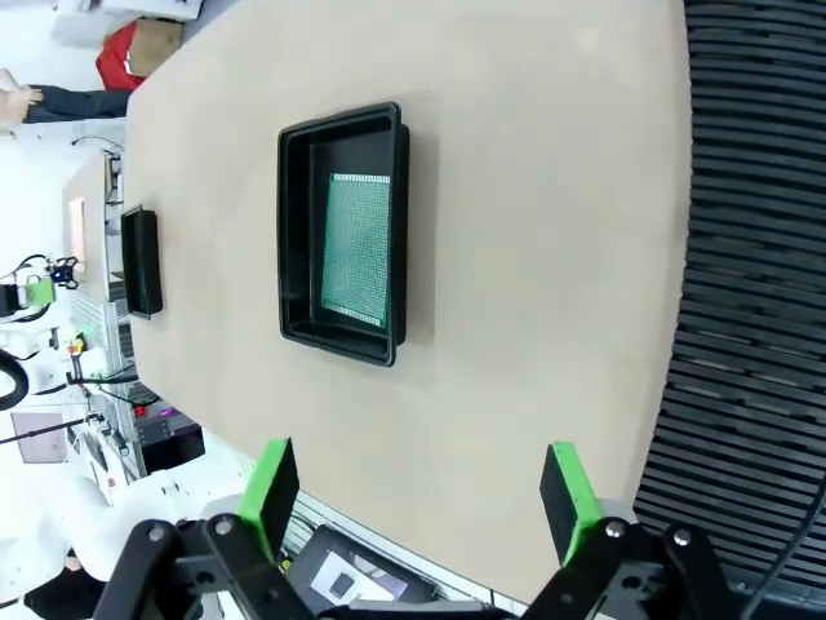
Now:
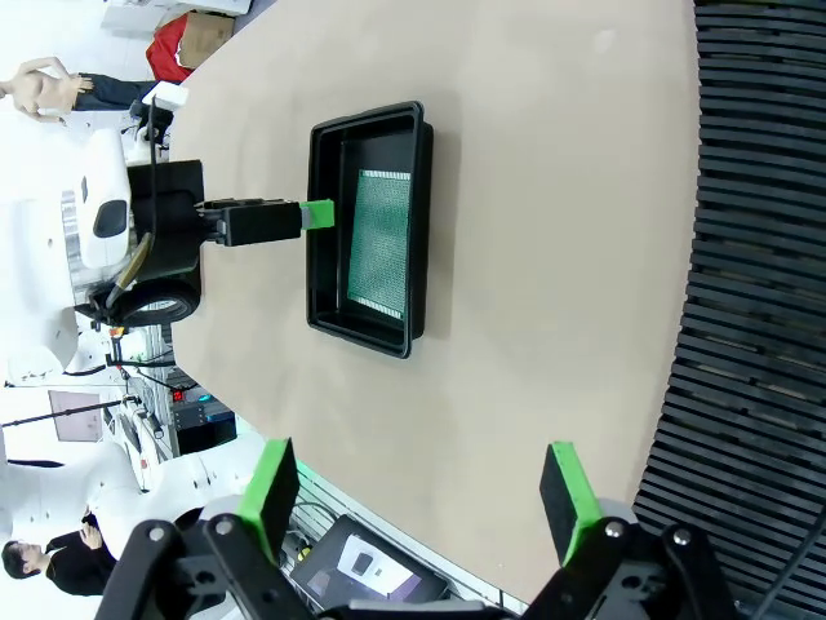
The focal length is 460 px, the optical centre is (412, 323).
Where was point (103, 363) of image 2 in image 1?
[64, 382]
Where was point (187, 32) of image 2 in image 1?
[136, 40]
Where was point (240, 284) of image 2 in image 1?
[205, 296]
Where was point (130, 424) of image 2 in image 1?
[95, 442]
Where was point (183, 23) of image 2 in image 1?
[132, 31]
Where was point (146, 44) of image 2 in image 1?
[95, 53]
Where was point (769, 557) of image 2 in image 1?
[769, 539]
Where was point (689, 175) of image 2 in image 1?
[681, 174]
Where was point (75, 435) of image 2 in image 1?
[40, 457]
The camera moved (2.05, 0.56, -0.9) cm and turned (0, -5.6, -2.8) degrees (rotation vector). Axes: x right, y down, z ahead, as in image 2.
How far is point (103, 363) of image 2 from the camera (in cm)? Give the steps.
Match in image 1: (64, 382)
Lens distortion: too large to triangulate
Estimated depth: about 161.1 cm
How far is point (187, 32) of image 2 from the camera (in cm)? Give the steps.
Match in image 1: (136, 40)
Lens distortion: too large to triangulate
Estimated depth: about 234.2 cm
